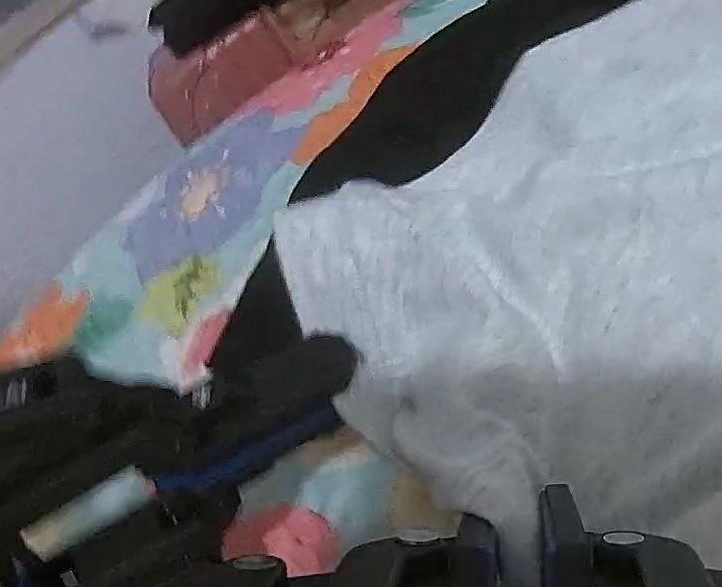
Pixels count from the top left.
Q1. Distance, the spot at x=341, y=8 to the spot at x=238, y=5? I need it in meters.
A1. 0.093 meters

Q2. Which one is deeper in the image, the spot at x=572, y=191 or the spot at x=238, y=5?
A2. The spot at x=238, y=5

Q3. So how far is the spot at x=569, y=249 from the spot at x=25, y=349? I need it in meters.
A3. 0.481 meters

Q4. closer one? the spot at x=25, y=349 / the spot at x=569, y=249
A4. The spot at x=569, y=249

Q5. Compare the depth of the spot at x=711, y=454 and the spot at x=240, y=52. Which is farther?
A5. The spot at x=240, y=52

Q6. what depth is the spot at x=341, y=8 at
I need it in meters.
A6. 0.638 meters

